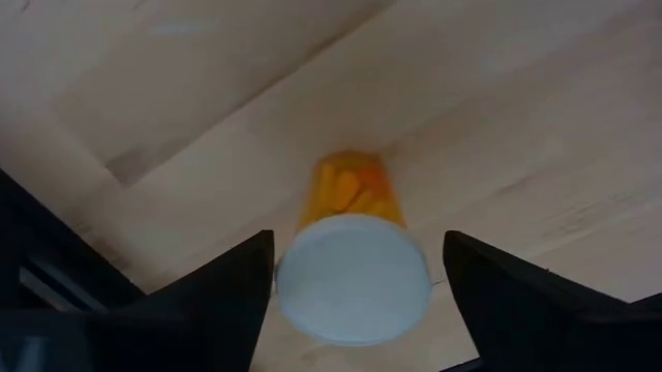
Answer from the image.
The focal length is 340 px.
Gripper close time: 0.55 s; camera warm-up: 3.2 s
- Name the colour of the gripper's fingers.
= Black or very dark
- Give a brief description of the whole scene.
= An orange, see-through bottle with a round white lid stands on a pale wooden surface, with what look like pills inside. The dark fingers of a gripper are on either side of the lid. The image is dim and slightly blurry.
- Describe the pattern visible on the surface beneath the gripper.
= The surface has a wood-grain look, with planks running diagonally and some darker streaks.
- how far the point at (120, 169) from the upright orange bottle seen at (350, 271)
Use mm. Just the number.
= 125
- Does the upright orange bottle seen at (350, 271) lie farther from the camera than the point at (532, 166)?
= no
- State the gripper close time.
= The gripper close time is 0.55 s.
